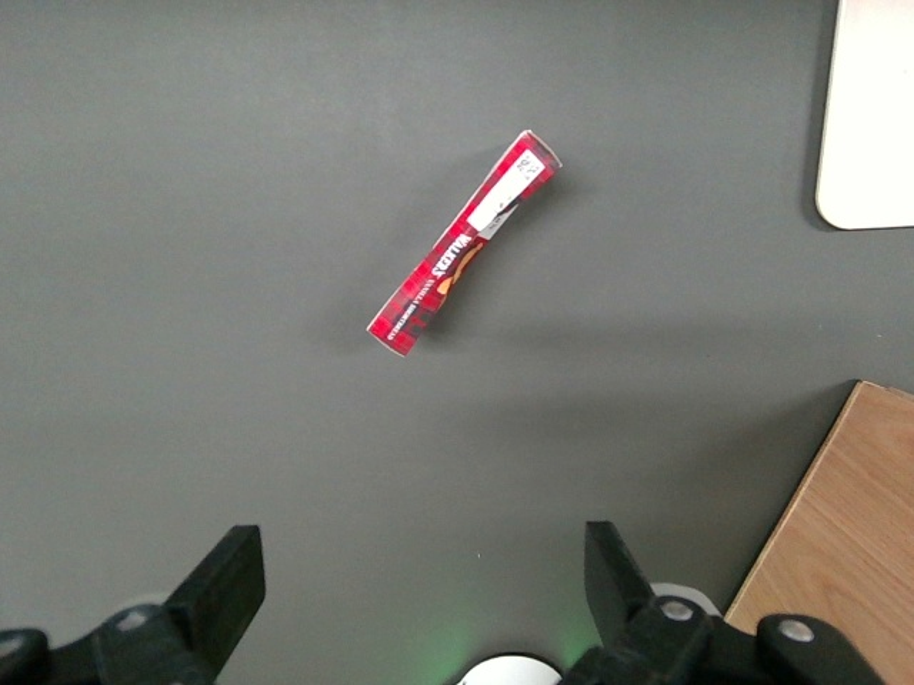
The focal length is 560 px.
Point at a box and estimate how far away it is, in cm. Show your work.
Location: (463, 246)
Endpoints: (382, 342), (545, 144)
Span in pixels = sqrt((545 - 382)^2 + (342 - 144)^2) = 256 px
Actual span ≈ 21.0 cm
Distance = focal length * actual span / span in pixels = 560 * 21.0 / 256 = 45.9 cm
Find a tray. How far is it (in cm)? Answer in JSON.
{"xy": [866, 114], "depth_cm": 50.2}
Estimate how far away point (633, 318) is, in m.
0.571
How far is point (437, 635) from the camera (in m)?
0.692
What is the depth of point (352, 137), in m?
0.535
